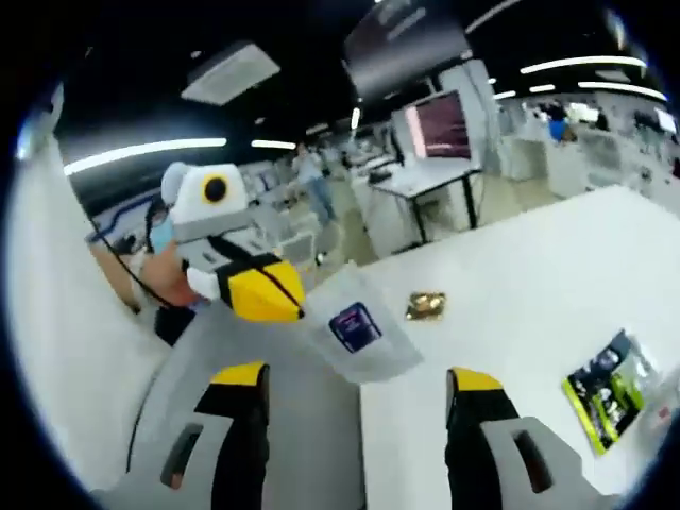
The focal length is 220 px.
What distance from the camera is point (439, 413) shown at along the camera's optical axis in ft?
0.635

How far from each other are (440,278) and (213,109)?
394.3 centimetres

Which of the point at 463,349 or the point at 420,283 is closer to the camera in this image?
the point at 463,349

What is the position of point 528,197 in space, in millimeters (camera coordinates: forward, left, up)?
(2110, -2184, 860)

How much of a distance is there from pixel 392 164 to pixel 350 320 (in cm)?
147.2

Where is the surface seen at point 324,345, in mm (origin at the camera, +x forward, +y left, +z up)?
(116, 16, -43)

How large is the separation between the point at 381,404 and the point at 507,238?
427mm

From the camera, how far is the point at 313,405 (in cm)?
25.7

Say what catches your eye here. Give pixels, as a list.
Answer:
- sachet (608, 388)
- clear packet (357, 333)

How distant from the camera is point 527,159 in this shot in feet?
7.406

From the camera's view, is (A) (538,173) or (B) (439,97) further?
(A) (538,173)

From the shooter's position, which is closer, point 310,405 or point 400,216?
point 310,405

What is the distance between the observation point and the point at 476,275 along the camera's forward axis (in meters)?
0.364

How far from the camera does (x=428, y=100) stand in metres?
0.553

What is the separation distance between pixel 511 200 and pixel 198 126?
15.930ft

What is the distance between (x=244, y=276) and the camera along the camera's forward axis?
12.9 cm

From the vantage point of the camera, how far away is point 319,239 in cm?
183.3

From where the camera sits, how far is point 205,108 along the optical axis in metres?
2.231
